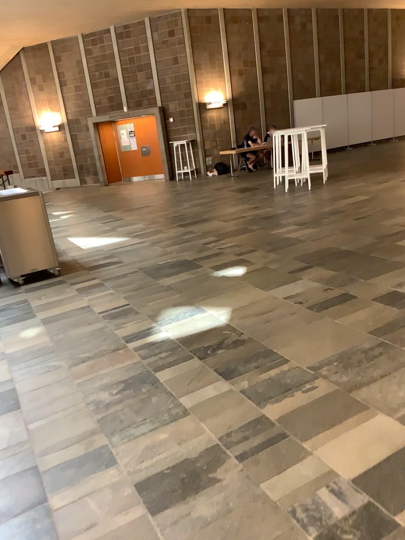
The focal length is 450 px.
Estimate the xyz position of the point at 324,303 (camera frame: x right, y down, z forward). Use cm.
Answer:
(99, 32, 359)

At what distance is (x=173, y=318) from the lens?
3.65 metres

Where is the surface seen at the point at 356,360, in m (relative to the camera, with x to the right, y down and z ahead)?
(0.94, 0.58, 2.71)

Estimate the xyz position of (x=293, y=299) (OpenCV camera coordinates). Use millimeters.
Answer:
(768, 297, 3758)

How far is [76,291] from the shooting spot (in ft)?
15.2

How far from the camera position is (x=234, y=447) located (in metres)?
2.12

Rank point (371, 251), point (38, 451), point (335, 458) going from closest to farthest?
point (335, 458), point (38, 451), point (371, 251)

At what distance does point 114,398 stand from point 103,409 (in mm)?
106

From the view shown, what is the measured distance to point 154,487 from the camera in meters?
1.94

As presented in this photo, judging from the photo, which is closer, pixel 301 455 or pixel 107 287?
pixel 301 455

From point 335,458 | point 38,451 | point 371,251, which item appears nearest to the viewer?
point 335,458

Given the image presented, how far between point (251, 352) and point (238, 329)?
40 centimetres

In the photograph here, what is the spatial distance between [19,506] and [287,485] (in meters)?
1.15

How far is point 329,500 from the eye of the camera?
1764 millimetres

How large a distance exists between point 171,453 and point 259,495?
1.60 ft

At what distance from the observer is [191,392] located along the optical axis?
2.61 m

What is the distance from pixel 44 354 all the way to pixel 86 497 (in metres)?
1.57

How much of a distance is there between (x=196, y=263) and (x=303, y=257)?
46.0 inches

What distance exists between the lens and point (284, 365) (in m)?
2.77

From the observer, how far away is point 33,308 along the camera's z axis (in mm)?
4328

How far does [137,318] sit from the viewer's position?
3746 mm

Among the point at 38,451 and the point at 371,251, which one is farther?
the point at 371,251

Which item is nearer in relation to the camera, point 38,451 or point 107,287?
point 38,451
